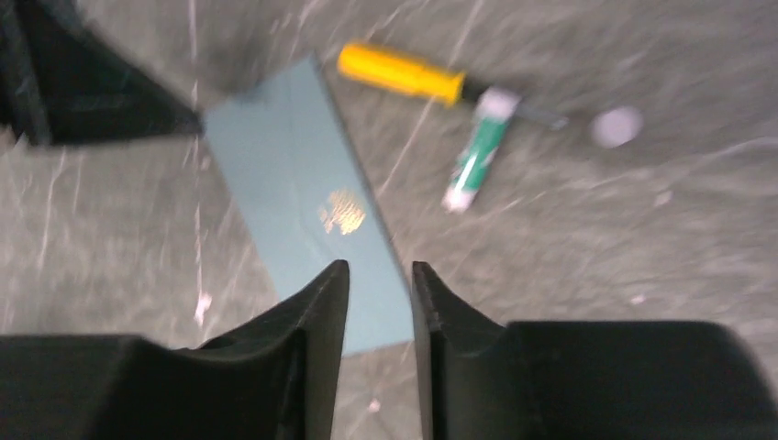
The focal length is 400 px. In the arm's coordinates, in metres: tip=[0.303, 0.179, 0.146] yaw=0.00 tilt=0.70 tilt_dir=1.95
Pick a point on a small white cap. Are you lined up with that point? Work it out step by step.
Small white cap: at (458, 199)
Where the gripper would land if lowered straight down: (448, 202)
Offset right in the image ≈ 0.009 m
Offset up in the image ≈ 0.005 m
Image right, in the arm's axes = (cos(yaw), sin(yaw)) = (cos(0.00), sin(0.00)) = (1.000, 0.000)
Image up, in the arm's axes = (-sin(yaw), cos(yaw)) = (0.000, 1.000)
Move = offset right × image right + offset up × image up = 0.009 × (1.000, 0.000) + 0.005 × (0.000, 1.000) = (0.009, 0.005) m
Target = tip + move = (0.303, 0.179) + (0.009, 0.005) = (0.312, 0.184) m
Distance to move = √(0.009² + 0.005²) = 0.010 m
Lined up (within 0.02 m)? 0.010 < 0.02, so yes
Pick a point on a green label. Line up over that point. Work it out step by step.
Green label: at (473, 160)
Where the gripper would land if lowered straight down: (448, 202)
Offset right in the image ≈ 0.019 m
Offset up in the image ≈ 0.031 m
Image right, in the arm's axes = (cos(yaw), sin(yaw)) = (cos(0.00), sin(0.00)) = (1.000, 0.000)
Image up, in the arm's axes = (-sin(yaw), cos(yaw)) = (0.000, 1.000)
Move = offset right × image right + offset up × image up = 0.019 × (1.000, 0.000) + 0.031 × (0.000, 1.000) = (0.019, 0.031) m
Target = tip + move = (0.303, 0.179) + (0.019, 0.031) = (0.322, 0.210) m
Distance to move = √(0.019² + 0.031²) = 0.036 m
Already lined up (within 0.02 m)? 0.036 ≥ 0.02, so no
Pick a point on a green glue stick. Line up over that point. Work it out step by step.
Green glue stick: at (498, 103)
Where the gripper would land if lowered straight down: (448, 202)
Offset right in the image ≈ 0.032 m
Offset up in the image ≈ 0.065 m
Image right, in the arm's axes = (cos(yaw), sin(yaw)) = (cos(0.00), sin(0.00)) = (1.000, 0.000)
Image up, in the arm's axes = (-sin(yaw), cos(yaw)) = (0.000, 1.000)
Move = offset right × image right + offset up × image up = 0.032 × (1.000, 0.000) + 0.065 × (0.000, 1.000) = (0.032, 0.065) m
Target = tip + move = (0.303, 0.179) + (0.032, 0.065) = (0.335, 0.244) m
Distance to move = √(0.032² + 0.065²) = 0.072 m
Already lined up (within 0.02 m)? 0.072 ≥ 0.02, so no
